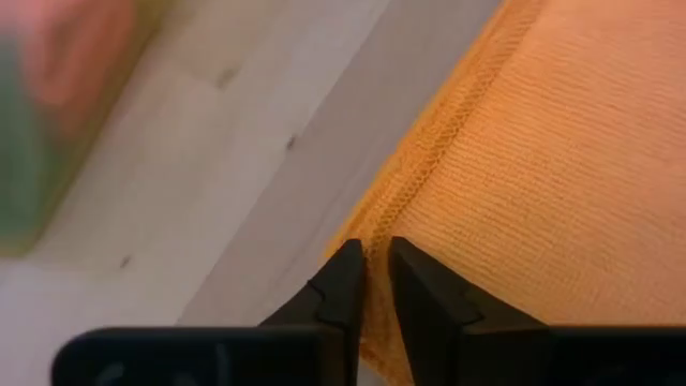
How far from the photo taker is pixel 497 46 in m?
0.10

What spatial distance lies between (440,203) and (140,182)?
11.2 centimetres

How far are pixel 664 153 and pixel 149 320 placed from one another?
0.531 feet

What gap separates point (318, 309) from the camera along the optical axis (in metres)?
0.06

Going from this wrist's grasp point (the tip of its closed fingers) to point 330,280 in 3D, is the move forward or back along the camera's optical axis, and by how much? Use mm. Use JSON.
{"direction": "back", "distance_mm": 34}

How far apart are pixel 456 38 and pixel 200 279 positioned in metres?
0.11

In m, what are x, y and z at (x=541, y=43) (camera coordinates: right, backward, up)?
(0.058, -0.102, 0.045)

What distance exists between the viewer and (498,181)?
0.317ft

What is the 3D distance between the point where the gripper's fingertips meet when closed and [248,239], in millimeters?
42

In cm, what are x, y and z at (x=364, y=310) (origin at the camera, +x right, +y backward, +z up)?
(0.5, -9.6, -3.2)

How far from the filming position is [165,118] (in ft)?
0.45

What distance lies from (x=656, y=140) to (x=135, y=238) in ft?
0.55

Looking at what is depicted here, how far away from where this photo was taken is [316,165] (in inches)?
4.37

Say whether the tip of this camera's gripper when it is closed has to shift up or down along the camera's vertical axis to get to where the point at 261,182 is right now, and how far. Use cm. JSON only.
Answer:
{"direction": "up", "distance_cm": 2.4}

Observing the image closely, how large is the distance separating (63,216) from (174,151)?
0.06 metres

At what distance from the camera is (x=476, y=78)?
0.10 meters

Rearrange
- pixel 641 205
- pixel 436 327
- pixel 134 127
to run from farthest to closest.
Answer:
pixel 134 127 → pixel 641 205 → pixel 436 327

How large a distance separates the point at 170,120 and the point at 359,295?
10.5 centimetres

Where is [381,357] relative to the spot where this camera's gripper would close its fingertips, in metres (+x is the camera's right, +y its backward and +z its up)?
(-0.001, 0.016, -0.024)

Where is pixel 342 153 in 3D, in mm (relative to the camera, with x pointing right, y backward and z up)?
(-1, -109, 13)

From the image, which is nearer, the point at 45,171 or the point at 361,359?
the point at 361,359

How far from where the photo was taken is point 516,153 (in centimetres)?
9.7

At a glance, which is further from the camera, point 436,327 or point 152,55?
point 152,55

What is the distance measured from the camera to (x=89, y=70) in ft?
0.50

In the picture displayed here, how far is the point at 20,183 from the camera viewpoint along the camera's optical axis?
0.490 ft

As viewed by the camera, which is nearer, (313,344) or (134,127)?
(313,344)

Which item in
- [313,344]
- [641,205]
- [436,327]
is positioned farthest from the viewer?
[641,205]
